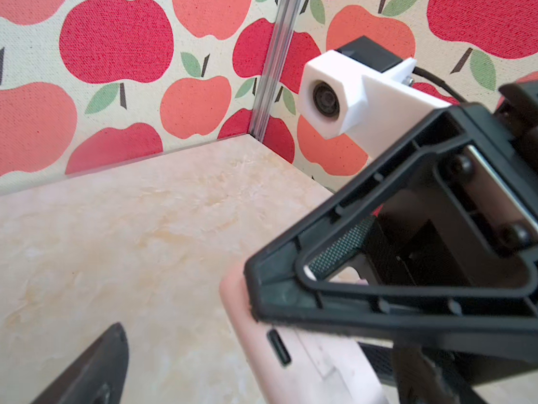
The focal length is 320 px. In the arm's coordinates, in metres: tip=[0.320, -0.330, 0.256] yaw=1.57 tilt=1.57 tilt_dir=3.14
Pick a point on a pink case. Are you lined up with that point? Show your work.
Pink case: at (309, 380)
Spot straight below the gripper: (259, 340)
Error right in the picture ≈ 0.014 m
Error up in the picture ≈ -0.008 m
Picture right, in the arm's axes = (cos(yaw), sin(yaw)) = (cos(1.57), sin(1.57)) = (0.001, 1.000)
Picture up, in the arm's axes = (-sin(yaw), cos(yaw)) = (-1.000, 0.001)
Move = error right * picture right + error up * picture up = 0.014 * (0.001, 1.000) + (-0.008) * (-1.000, 0.001) = (0.008, 0.014) m
Goal = tip + move = (0.320, -0.330) + (0.008, 0.014) = (0.328, -0.316) m
Distance to move = sqrt(0.008^2 + 0.014^2) = 0.016 m
Lined up (within 0.02 m)? 0.016 < 0.02, so yes
